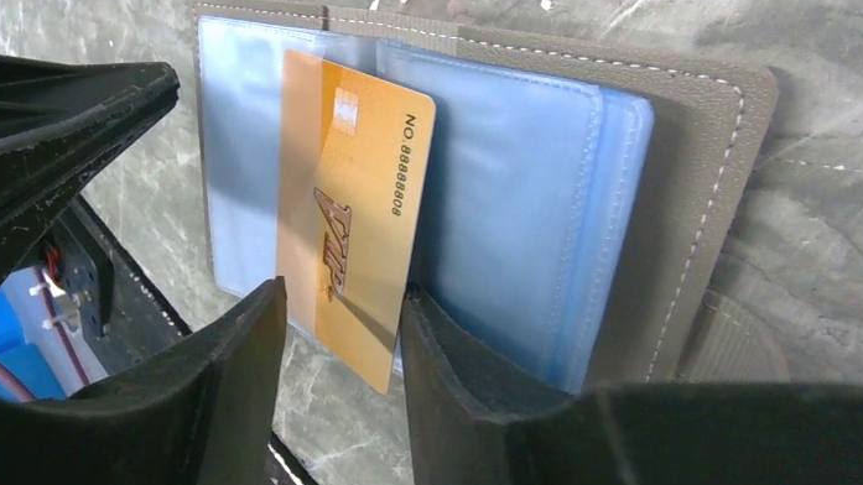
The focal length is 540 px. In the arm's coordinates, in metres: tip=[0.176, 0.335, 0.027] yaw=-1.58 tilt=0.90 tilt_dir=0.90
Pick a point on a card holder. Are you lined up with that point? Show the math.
Card holder: pixel (695, 177)
Where the gripper would land if lowered straight down: (341, 291)
Gap right in the picture ~ 0.075 m
Gap up in the picture ~ 0.044 m
Picture right, in the arm's axes = (cos(yaw), sin(yaw)) = (cos(-1.58), sin(-1.58)) = (-0.009, -1.000)
Picture up, in the arm's axes = (-sin(yaw), cos(yaw)) = (1.000, -0.009)
Move = gap right * picture right + gap up * picture up = 0.075 * (-0.009, -1.000) + 0.044 * (1.000, -0.009) = (0.043, -0.075) m
New position = tip + move = (0.176, 0.335) + (0.043, -0.075) = (0.219, 0.260) m
Distance to move = sqrt(0.043**2 + (-0.075)**2) = 0.086 m
Lined up (within 0.02 m)? 0.086 >= 0.02, so no
